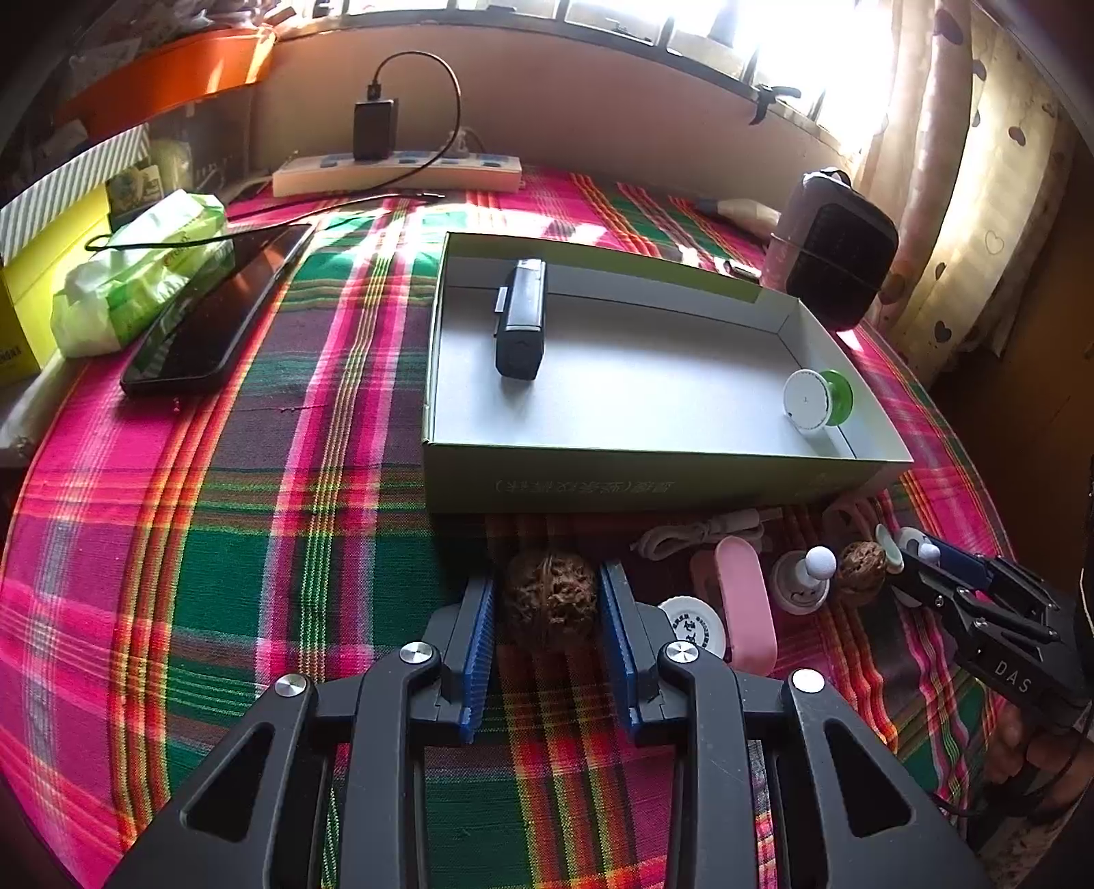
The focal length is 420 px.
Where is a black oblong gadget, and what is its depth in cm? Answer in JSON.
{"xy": [518, 350], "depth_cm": 16.7}
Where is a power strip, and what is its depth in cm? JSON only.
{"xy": [325, 174], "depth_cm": 29.0}
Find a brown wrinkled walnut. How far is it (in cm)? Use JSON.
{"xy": [548, 597], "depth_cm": 10.6}
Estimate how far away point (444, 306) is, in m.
0.202
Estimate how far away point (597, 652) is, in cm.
12.0
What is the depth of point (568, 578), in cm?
10.9
